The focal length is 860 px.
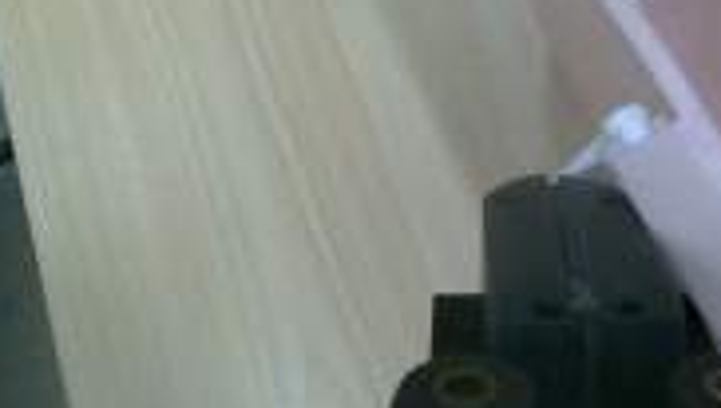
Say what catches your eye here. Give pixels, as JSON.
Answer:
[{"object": "white latch", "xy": [619, 132]}]

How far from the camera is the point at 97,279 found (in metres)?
0.259

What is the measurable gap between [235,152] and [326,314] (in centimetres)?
5.6

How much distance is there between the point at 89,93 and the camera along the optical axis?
0.277m

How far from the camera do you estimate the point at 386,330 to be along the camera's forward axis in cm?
22.2

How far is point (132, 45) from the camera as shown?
275 mm

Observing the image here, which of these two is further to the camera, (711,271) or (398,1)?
(398,1)

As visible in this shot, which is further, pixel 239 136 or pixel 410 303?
pixel 239 136

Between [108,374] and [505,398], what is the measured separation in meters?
0.200

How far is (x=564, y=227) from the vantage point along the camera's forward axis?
9.4cm

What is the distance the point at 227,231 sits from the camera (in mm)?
247

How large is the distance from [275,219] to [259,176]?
0.55 inches

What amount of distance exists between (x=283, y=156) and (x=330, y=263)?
0.035m

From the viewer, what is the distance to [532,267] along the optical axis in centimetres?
8.7

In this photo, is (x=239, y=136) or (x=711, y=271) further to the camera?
(x=239, y=136)

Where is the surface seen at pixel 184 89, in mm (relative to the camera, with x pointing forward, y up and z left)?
(264, 34, 51)

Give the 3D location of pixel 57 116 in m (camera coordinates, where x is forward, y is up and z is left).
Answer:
(0.280, 0.027, 0.092)

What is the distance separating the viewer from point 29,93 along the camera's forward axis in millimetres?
286
